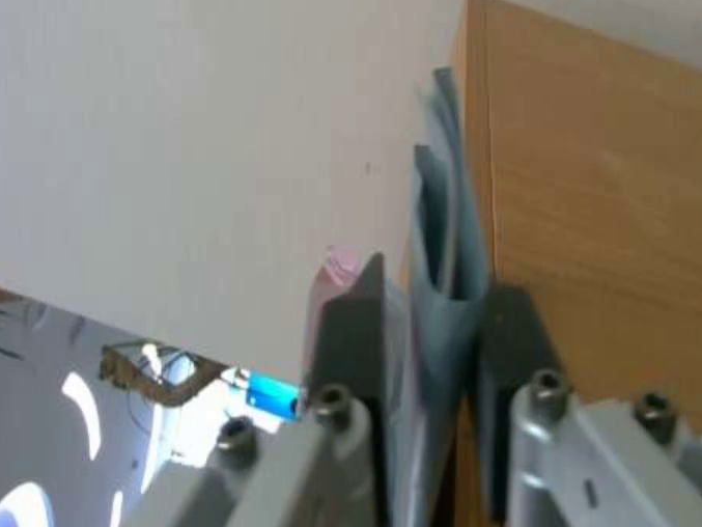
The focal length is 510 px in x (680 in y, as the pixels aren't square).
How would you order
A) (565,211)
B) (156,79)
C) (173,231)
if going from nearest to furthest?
1. (565,211)
2. (156,79)
3. (173,231)

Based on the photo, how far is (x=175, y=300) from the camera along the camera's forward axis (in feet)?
2.008

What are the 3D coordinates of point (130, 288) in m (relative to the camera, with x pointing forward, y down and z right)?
(0.616, 0.022, -0.259)

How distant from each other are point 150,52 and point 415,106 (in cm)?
23.5

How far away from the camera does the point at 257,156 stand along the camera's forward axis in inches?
19.08

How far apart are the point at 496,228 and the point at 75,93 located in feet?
1.454

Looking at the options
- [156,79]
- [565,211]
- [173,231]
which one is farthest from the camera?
[173,231]

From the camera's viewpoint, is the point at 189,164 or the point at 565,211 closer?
the point at 565,211

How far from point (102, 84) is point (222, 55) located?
126 millimetres

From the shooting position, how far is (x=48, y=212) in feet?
1.886

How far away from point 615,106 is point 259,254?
1.232 feet

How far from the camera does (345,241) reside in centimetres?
51.5

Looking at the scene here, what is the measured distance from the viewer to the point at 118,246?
582mm

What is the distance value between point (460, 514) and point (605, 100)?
8.40 inches

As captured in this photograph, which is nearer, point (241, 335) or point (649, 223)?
point (649, 223)

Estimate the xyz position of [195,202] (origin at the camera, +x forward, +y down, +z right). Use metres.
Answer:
(0.528, -0.047, -0.158)

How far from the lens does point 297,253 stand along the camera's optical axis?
1.758ft

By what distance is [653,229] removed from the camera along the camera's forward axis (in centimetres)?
20.8

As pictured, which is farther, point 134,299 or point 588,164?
point 134,299

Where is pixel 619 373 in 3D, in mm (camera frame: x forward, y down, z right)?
(161, 27, 88)

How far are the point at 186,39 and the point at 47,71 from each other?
0.147 m

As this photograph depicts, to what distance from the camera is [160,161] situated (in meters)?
0.510

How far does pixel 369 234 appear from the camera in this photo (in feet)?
1.651
